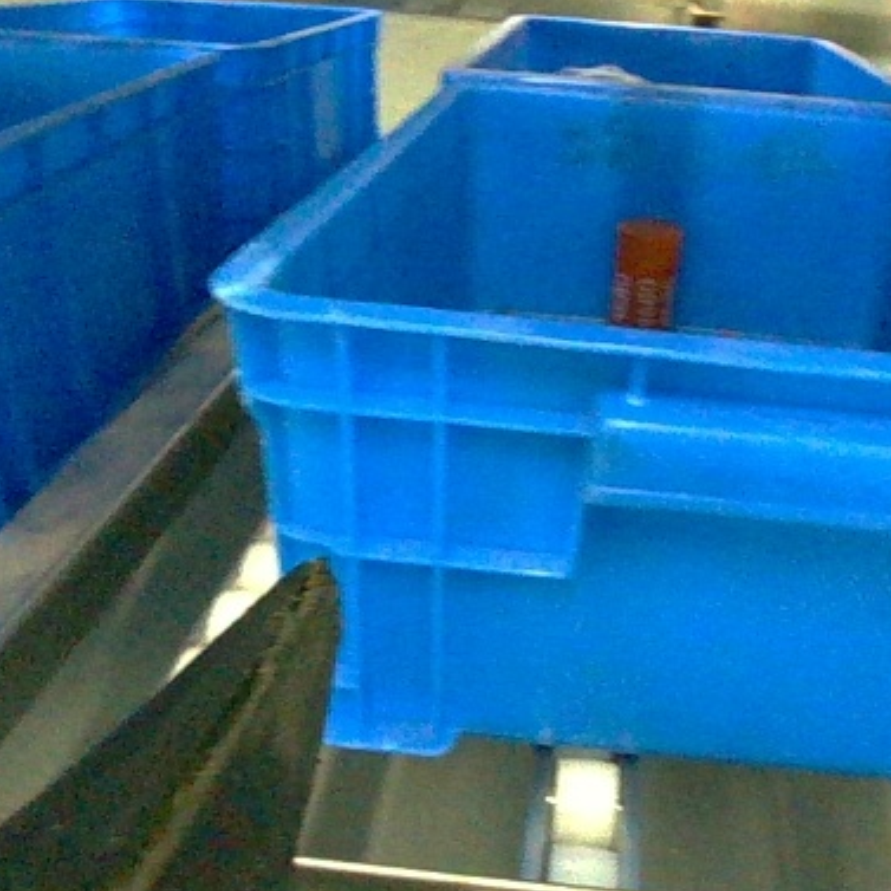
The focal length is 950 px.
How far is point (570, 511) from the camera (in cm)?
27.1
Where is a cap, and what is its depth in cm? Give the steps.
Pixel: (646, 272)
Endpoints: (616, 270), (677, 276)
Apparent size = sqrt((677 - 616)^2 + (276 - 270)^2) = 61 px
Physical size ≈ 4.1 cm
Depth = focal length * physical size / apparent size = 950 * 4.1 / 61 = 63.9 cm
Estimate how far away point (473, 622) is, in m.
0.29
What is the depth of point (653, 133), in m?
0.62
